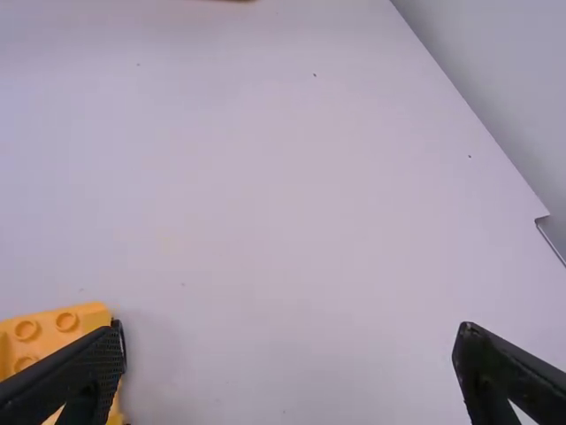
| point x=294, y=334 distance from lens | 8.2 in |
| point x=141, y=322 vs point x=399, y=112 farther | point x=399, y=112 |
| distance point x=11, y=213 to point x=141, y=322 | 4.0 in |
| camera depth of point x=11, y=213 | 7.9 in |
